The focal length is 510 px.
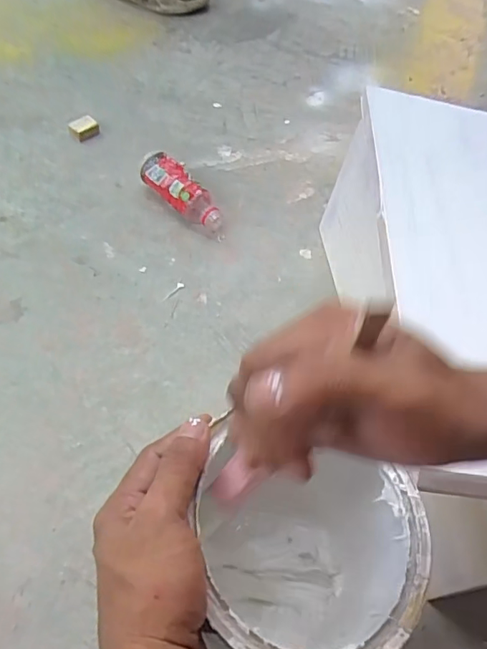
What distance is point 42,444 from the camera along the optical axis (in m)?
0.545

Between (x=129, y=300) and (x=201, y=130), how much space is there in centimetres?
34.9

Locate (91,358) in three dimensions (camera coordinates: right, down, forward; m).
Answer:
(-0.179, 0.040, 0.604)

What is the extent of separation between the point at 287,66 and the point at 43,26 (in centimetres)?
46.5

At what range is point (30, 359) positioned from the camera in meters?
0.599

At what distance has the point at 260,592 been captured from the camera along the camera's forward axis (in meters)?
0.428

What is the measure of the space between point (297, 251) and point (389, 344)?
51.8cm

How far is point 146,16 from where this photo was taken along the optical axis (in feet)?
3.296

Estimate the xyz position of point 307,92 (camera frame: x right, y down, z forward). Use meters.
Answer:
(0.117, -0.422, 0.936)

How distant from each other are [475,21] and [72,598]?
51.06 inches

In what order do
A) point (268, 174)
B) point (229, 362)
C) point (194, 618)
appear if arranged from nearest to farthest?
point (194, 618) < point (229, 362) < point (268, 174)

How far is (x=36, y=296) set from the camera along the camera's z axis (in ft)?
2.140

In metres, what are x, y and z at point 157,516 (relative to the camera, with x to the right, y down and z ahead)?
(-0.044, 0.097, 0.260)

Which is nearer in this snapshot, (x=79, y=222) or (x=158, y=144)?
(x=79, y=222)

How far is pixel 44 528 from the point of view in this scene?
19.60 inches

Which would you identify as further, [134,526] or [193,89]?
[193,89]

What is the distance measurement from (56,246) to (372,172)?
0.417 metres

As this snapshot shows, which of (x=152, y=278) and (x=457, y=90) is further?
(x=457, y=90)

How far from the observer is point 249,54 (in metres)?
0.986

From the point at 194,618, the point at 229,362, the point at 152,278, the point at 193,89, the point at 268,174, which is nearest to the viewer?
the point at 194,618

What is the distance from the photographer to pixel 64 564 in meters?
0.480

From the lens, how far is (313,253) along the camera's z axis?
0.719 metres

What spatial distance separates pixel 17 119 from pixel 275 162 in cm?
42.8
